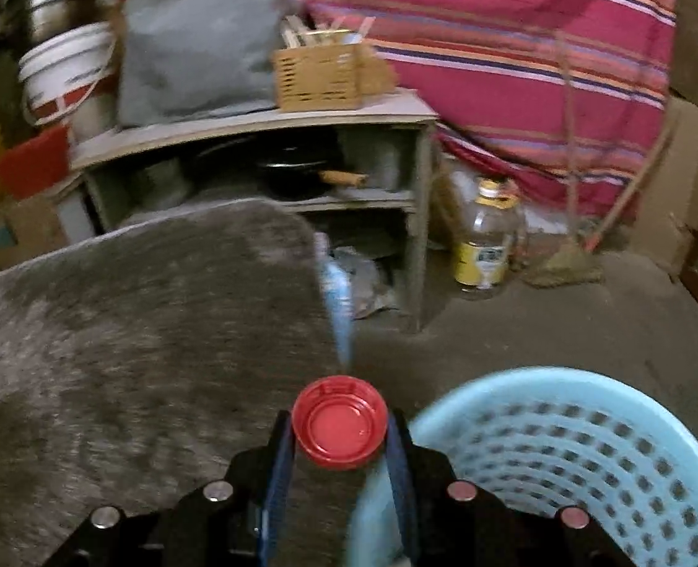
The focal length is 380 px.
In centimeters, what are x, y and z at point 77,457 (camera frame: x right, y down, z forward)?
(-18.4, 11.3, 19.0)

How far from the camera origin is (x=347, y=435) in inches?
4.68

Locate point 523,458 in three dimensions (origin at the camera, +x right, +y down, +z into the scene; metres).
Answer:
(0.144, 0.139, 0.265)

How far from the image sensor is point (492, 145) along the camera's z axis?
3.566 ft

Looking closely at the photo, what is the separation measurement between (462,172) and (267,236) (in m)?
0.928

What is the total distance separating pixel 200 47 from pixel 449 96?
0.694m

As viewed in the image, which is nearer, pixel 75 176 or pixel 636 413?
pixel 636 413

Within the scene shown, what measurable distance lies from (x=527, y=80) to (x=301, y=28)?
72.9 centimetres

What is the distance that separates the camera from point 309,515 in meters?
0.165

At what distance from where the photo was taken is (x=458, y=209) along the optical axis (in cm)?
105.6

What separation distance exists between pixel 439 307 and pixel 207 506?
1037 millimetres

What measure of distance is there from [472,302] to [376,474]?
0.959 metres

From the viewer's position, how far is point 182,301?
31.2 centimetres

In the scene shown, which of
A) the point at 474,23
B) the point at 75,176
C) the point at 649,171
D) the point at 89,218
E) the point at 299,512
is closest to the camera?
the point at 299,512

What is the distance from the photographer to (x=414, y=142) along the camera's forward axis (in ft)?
2.407

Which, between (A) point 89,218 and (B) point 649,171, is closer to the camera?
(A) point 89,218

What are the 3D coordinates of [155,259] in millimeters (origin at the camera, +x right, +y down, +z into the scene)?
(-207, -29, 374)

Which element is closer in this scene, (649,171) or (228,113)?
(228,113)

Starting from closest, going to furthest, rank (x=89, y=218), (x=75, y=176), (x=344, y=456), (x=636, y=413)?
(x=344, y=456) → (x=636, y=413) → (x=75, y=176) → (x=89, y=218)

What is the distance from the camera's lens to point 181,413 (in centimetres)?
22.0

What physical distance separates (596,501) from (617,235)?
1.375 meters

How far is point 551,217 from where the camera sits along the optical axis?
3.985 ft

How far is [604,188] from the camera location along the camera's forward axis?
1145 mm
